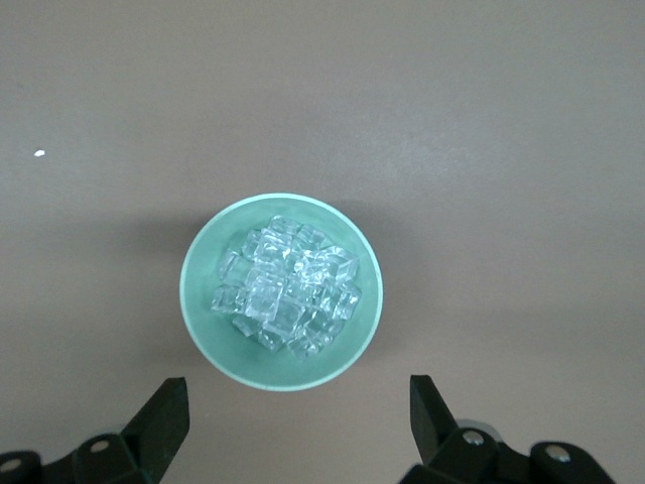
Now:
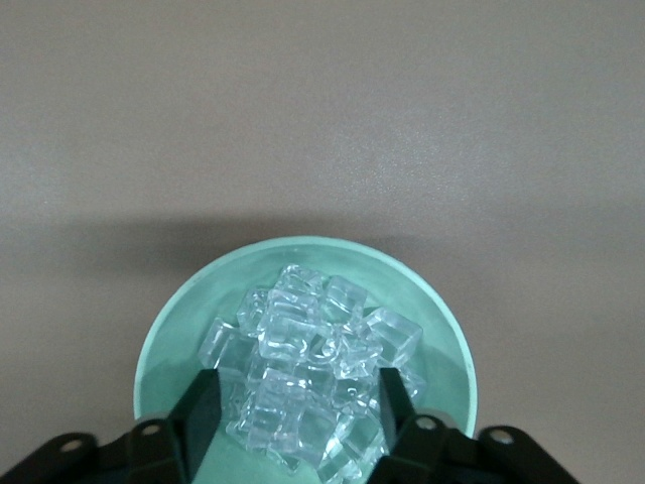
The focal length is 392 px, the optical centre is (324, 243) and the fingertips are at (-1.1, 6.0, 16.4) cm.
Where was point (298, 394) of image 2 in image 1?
[277, 293]
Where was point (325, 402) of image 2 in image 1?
[293, 298]
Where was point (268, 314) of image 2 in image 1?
[260, 243]
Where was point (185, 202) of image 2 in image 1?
[209, 174]
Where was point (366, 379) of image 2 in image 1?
[319, 286]
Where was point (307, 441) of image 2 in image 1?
[282, 324]
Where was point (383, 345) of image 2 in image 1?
[330, 264]
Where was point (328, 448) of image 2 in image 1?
[294, 328]
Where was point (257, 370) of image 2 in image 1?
[252, 278]
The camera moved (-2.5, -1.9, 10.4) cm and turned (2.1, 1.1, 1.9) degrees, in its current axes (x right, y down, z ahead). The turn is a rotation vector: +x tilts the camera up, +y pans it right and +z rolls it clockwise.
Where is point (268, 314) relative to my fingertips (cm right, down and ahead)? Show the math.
Match in image 1: (260, 243)
Lens distortion: small
With the camera's turn undone = (260, 243) rotated by (-2.1, -1.1, -1.9) degrees = (252, 260)
Shift in y = 260 - 314 = -54 px
Pixels from centre = 260 - 243 = 17 px
Depth = (focal length * move down - pixels from centre * move ahead) / shift = (392 * (-1.9) - 17 * 10.4) / (-54) = (-744.8 - 176.8) / (-54) = -921.6 / (-54) = 17.1 cm
Right of the camera = (x - centre x) * depth / focal length = (268 - 324) * 17.1 / 392 = -2.4 cm
Down from the camera = (y - centre y) * depth / focal length = (314 - 243) * 17.1 / 392 = 3.1 cm
Offset = (right, down, depth) - fingertips = (-2.4, 3.1, 17.1) - (-1.1, 6.0, 16.4) = (-1.3, -2.9, 0.7) cm
If I closed now, would that point be between the fingertips? no
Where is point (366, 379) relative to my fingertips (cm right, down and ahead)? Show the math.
Match in image 1: (319, 286)
Lens distortion: small
With the camera's turn undone = (319, 286) rotated by (-2.1, -1.1, -1.9) degrees = (313, 301)
Shift in y = 301 - 379 = -78 px
Pixels from centre = 301 - 243 = 58 px
Depth = (focal length * move down - pixels from centre * move ahead) / shift = (392 * (-1.9) - 58 * 10.4) / (-78) = (-744.8 - 603.2) / (-78) = -1348 / (-78) = 17.3 cm
Right of the camera = (x - centre x) * depth / focal length = (366 - 324) * 17.3 / 392 = 1.9 cm
Down from the camera = (y - centre y) * depth / focal length = (379 - 243) * 17.3 / 392 = 6.0 cm
Offset = (right, down, depth) - fingertips = (1.9, 6.0, 17.3) - (-1.1, 6.0, 16.4) = (3.0, 0.0, 0.9) cm
If I closed now, would that point be between the fingertips? maybe
